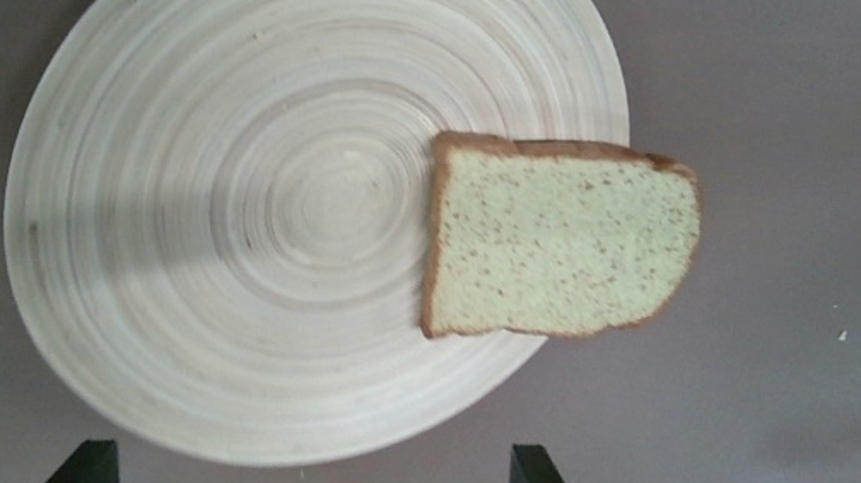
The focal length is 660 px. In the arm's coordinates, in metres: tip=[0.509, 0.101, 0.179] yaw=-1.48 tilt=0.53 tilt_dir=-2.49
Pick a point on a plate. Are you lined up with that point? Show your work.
Plate: pixel (219, 192)
Spot straight below the gripper: (225, 165)
Gap right in the image ≈ -0.004 m
Gap up in the image ≈ -0.014 m
Image right, in the arm's axes = (cos(yaw), sin(yaw)) = (cos(-1.48), sin(-1.48)) = (0.091, -0.996)
Image up, in the arm's axes = (-sin(yaw), cos(yaw)) = (0.996, 0.091)
Move = gap right · image right + gap up · image up = -0.004 · (0.091, -0.996) + (-0.014) · (0.996, 0.091) = (-0.014, 0.003) m
Goal = tip + move = (0.509, 0.101) + (-0.014, 0.003) = (0.495, 0.104) m
Distance to move = √((-0.014)² + 0.003²) = 0.014 m
Lined up (within 0.02 m)? 0.014 < 0.02, so yes
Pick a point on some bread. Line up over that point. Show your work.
Bread: pixel (561, 238)
Spot straight below the gripper: (225, 165)
Gap right in the image ≈ 0.162 m
Gap up in the image ≈ -0.052 m
Image right, in the arm's axes = (cos(yaw), sin(yaw)) = (cos(-1.48), sin(-1.48)) = (0.091, -0.996)
Image up, in the arm's axes = (-sin(yaw), cos(yaw)) = (0.996, 0.091)
Move = gap right · image right + gap up · image up = 0.162 · (0.091, -0.996) + (-0.052) · (0.996, 0.091) = (-0.037, -0.166) m
Goal = tip + move = (0.509, 0.101) + (-0.037, -0.166) = (0.472, -0.065) m
Distance to move = √((-0.037)² + (-0.166)²) = 0.170 m
Lined up already (within 0.02 m)? 0.170 ≥ 0.02, so no
